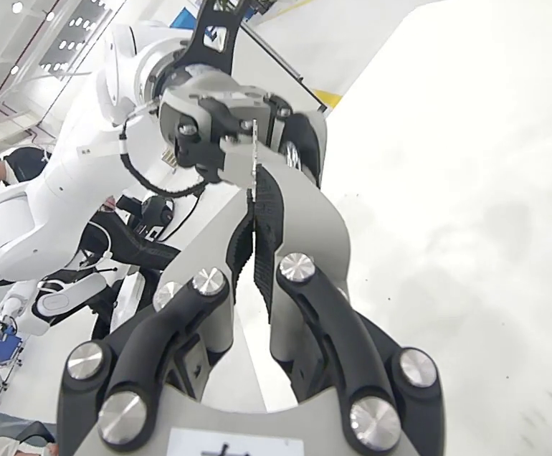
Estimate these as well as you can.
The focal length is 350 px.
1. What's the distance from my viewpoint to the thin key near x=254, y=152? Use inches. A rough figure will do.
6 inches
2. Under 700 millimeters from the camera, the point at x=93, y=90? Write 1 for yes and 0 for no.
1
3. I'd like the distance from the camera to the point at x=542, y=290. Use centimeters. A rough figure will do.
26 centimeters
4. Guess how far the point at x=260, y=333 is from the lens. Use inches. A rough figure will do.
19 inches
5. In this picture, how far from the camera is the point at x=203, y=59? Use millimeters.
236 millimeters
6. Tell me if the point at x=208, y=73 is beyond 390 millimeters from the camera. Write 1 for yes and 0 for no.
0
